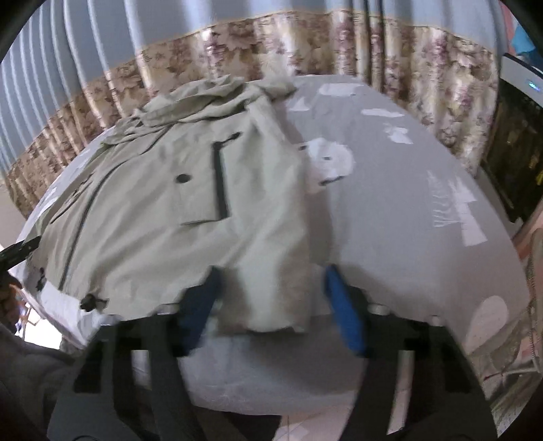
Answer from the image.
What's the camera's distance to point column 301, row 111?
A. 15 centimeters
B. 30 centimeters
B.
Estimate the distance from the camera to point column 336, row 305.
A. 4 centimeters
B. 20 centimeters
C. 9 centimeters
D. 42 centimeters
C.
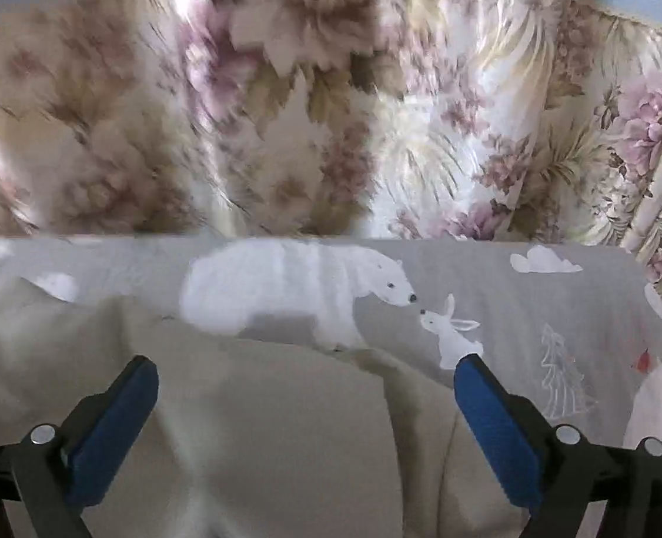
What's the camera's distance to point column 428, row 311?
A. 16 centimeters
B. 25 centimeters
C. 41 centimeters
D. 10 centimeters
B.
Estimate the distance from the camera to point column 186, row 290.
A. 19 centimeters
B. 27 centimeters
B.
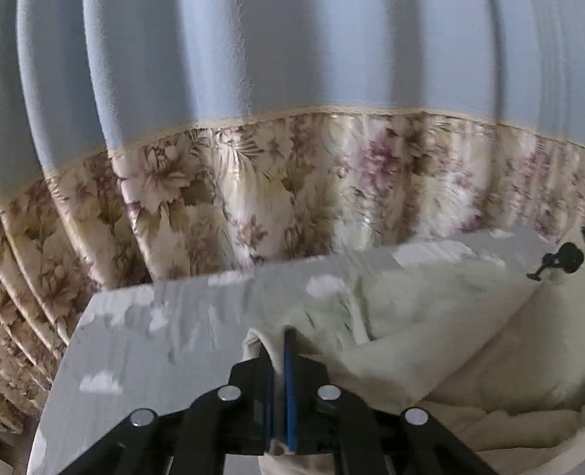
What's the camera's distance to point column 256, row 465?
A. 140 centimeters
B. 73 centimeters
C. 20 centimeters
D. 38 centimeters
C.
Estimate the distance from the camera to point column 78, row 151.
A. 76 centimeters
B. 37 centimeters
B.
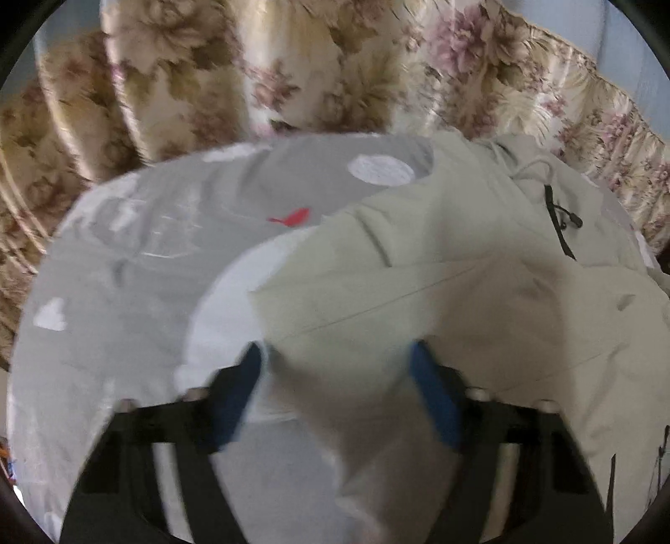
What's the camera's distance to point column 444, row 164?
A. 33 centimeters
B. 19 centimeters
B.
Estimate the distance from the camera to point column 262, row 232.
A. 37 centimeters
B. 18 centimeters
C. 9 centimeters
D. 4 centimeters
B.
